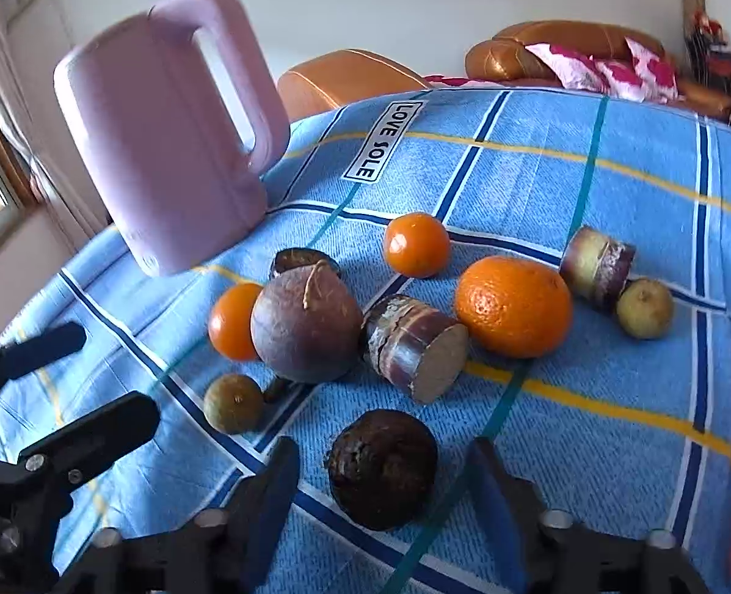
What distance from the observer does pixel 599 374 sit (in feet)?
0.405

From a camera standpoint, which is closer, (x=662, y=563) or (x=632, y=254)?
(x=662, y=563)

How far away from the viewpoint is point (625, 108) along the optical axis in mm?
194

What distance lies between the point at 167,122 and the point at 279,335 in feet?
0.667

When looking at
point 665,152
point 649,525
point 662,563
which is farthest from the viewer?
point 665,152

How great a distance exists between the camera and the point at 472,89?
0.271m

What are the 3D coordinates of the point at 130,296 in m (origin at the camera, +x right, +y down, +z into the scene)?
(-0.205, -0.007, 0.282)

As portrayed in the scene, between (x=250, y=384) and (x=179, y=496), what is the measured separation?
0.194 ft

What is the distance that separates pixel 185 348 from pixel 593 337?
211 mm

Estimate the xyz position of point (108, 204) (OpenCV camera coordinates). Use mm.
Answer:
(-211, -84, 251)

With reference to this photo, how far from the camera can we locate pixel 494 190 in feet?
0.703

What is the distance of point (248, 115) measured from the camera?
231 mm

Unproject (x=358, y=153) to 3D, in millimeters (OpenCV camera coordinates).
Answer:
(-6, -115, 285)

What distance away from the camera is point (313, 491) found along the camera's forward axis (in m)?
0.121

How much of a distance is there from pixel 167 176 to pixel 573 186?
0.899 ft

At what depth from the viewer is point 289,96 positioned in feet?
4.028

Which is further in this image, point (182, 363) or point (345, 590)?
point (182, 363)

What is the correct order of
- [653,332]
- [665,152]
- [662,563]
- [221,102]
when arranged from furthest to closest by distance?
[221,102] → [665,152] → [653,332] → [662,563]

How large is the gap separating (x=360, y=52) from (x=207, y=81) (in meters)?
1.019

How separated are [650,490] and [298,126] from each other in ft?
1.428

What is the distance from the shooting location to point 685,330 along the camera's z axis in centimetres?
12.3

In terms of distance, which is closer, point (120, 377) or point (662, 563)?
point (662, 563)

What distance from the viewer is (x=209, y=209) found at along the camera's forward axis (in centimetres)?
27.2
